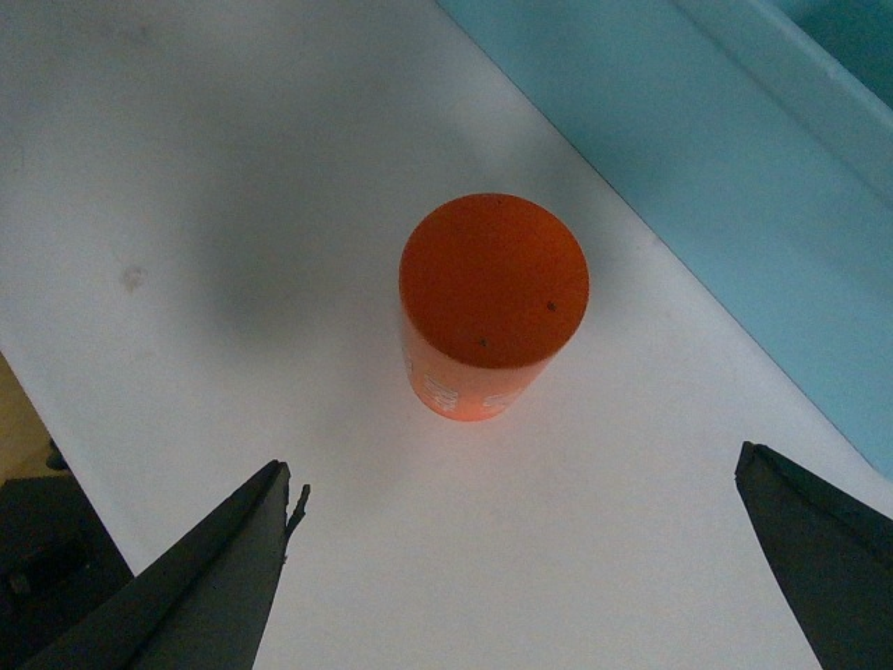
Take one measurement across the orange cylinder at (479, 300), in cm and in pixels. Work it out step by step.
Real span ≈ 4.4 cm
Endpoints: (409, 237), (547, 361)
Span in the image = sqrt((547 - 409)^2 + (361 - 237)^2) = 186 px
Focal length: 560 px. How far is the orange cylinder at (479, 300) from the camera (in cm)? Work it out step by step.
Depth = focal length * real span / span in the image = 560 * 4.4 / 186 = 13.2 cm
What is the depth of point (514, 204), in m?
0.140
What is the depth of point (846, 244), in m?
0.149
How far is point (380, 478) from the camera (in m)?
0.194
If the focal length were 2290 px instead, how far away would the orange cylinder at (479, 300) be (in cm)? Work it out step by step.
Depth = focal length * real span / span in the image = 2290 * 4.4 / 186 = 54.2 cm
